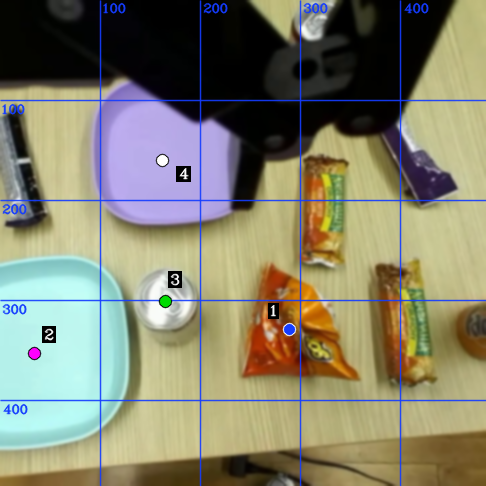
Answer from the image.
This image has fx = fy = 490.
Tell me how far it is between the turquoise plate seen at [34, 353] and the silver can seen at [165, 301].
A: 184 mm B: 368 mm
A
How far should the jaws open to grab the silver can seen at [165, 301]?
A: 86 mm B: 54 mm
B
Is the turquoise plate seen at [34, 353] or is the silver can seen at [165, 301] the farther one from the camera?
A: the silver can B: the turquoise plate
B
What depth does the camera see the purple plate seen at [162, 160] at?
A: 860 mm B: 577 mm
B
